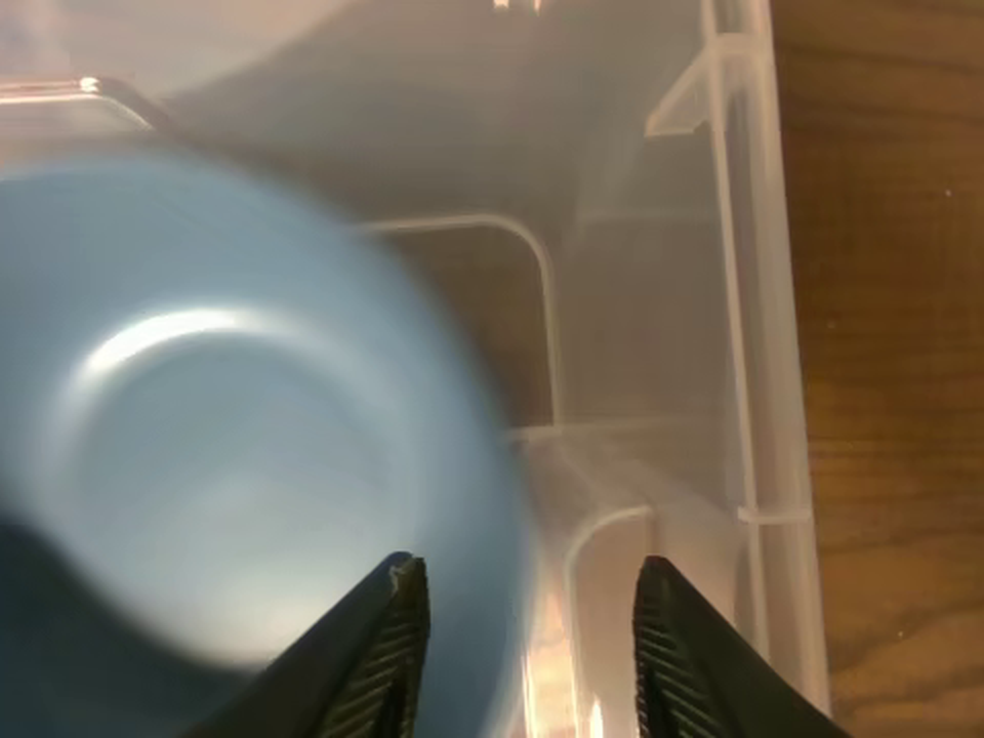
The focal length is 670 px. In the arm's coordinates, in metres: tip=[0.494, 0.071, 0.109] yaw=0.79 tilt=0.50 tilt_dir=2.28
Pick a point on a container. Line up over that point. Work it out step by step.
Container: pixel (536, 136)
Going straight down, the gripper lands at: (508, 503)
Gap right in the image ~ 0.008 m
Gap up in the image ~ 0.117 m
Image right, in the arm's axes = (cos(yaw), sin(yaw)) = (cos(0.79), sin(0.79)) = (0.704, 0.710)
Image up, in the arm's axes = (-sin(yaw), cos(yaw)) = (-0.710, 0.704)
Move = gap right * image right + gap up * image up = 0.008 * (0.704, 0.710) + 0.117 * (-0.710, 0.704) = (-0.077, 0.088) m
Target = tip + move = (0.494, 0.071) + (-0.077, 0.088) = (0.417, 0.159) m
Length of the move = sqrt((-0.077)**2 + 0.088**2) = 0.117 m
Lined up before the move (within 0.02 m)? 0.117 >= 0.02, so no
